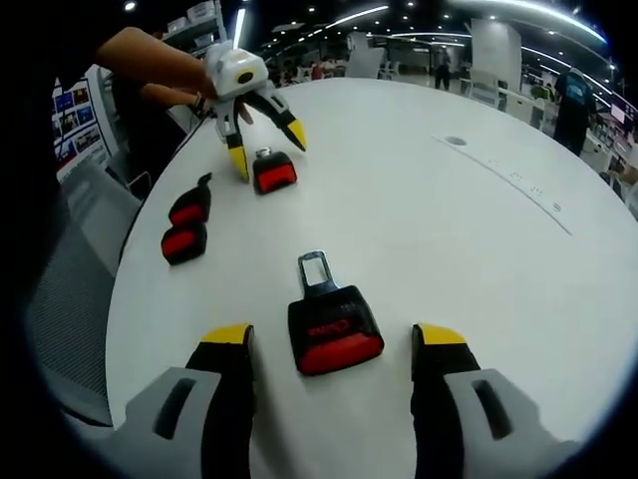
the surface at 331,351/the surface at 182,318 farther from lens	The surface at 182,318
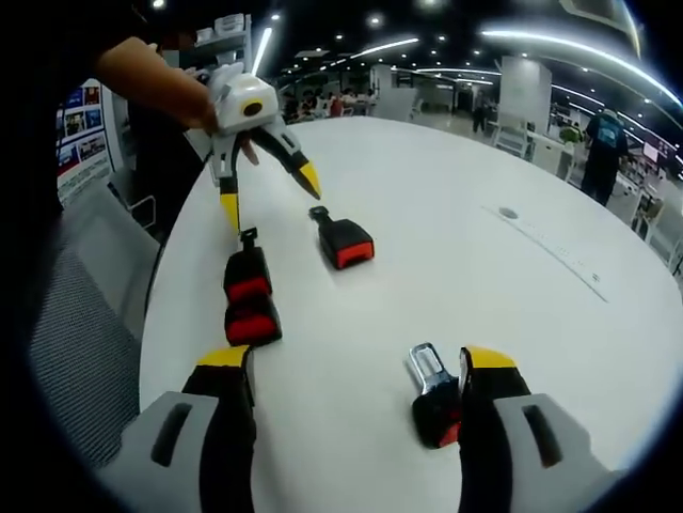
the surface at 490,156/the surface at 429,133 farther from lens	The surface at 429,133
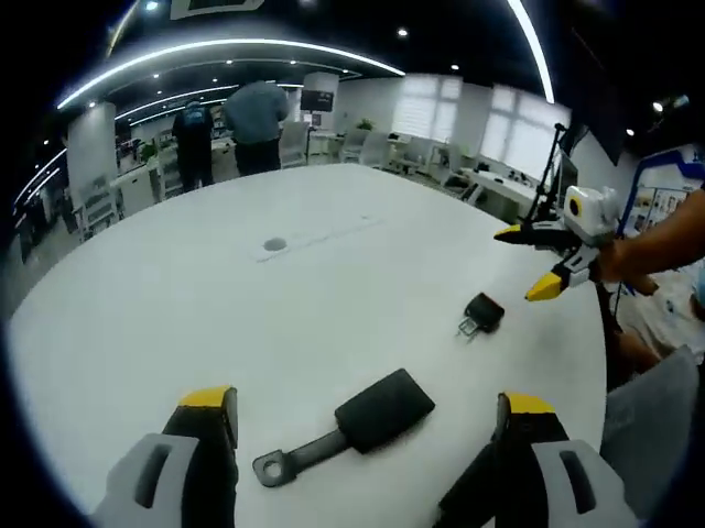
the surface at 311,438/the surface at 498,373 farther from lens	The surface at 498,373
